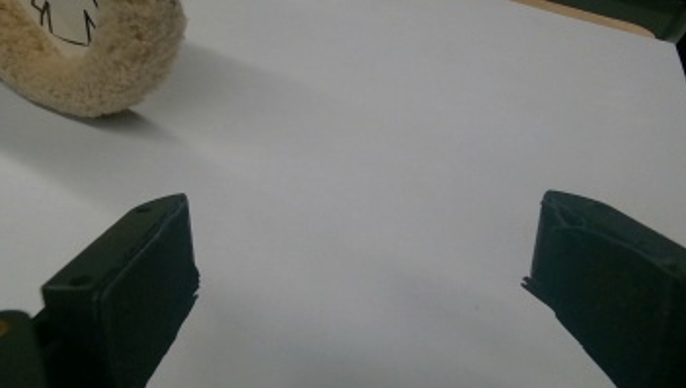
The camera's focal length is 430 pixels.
Estimate depth: the spot at pixel 357,365. [centimetres] Digits only.
Answer: 13.7
Checking: how far is the spot at pixel 579,108 from my camera right now? [centimetres] Digits only.
Answer: 28.1
Could you estimate how far the spot at pixel 98,176 is from the camera? [centimetres] Digits only.
Answer: 17.7
distance from the spot at pixel 579,108 to the spot at pixel 271,135? [centimetres] Digits only.
Answer: 20.4
